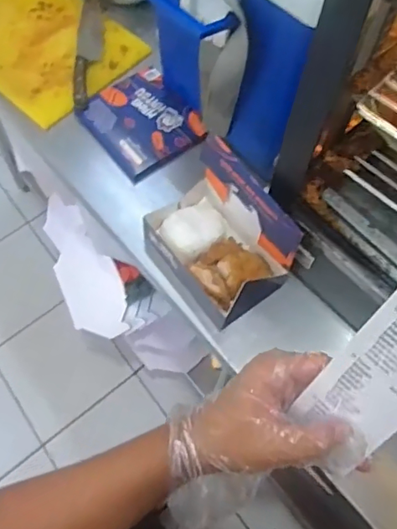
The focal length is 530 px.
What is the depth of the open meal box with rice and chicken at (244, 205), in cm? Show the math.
Endpoints: (209, 136), (222, 329)
Real span ≈ 24.4 cm
Span in pixels = √((222 − 209)² + (329 − 136)²) = 193 px
Distance = focal length × real span / span in pixels = 530 × 24.4 / 193 = 67.0 cm
